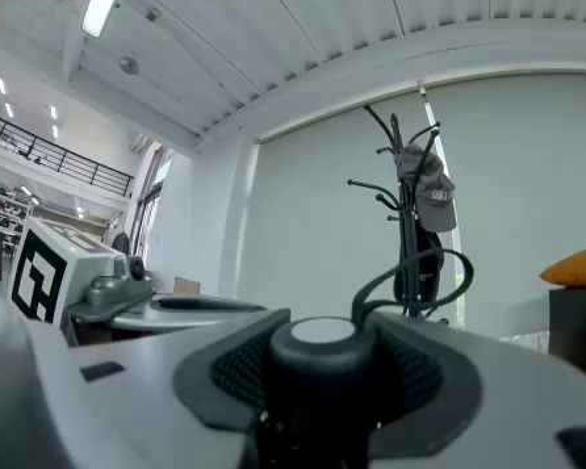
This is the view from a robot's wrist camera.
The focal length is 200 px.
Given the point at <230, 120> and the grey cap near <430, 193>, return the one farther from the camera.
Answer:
The point at <230, 120>
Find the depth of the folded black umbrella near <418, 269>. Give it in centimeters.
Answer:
46.2 cm
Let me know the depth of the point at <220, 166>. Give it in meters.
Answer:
2.062 m
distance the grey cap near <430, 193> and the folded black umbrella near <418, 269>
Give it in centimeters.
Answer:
21.3 cm
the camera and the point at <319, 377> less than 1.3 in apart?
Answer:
No
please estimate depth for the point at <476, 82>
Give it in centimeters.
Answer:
82.0 cm
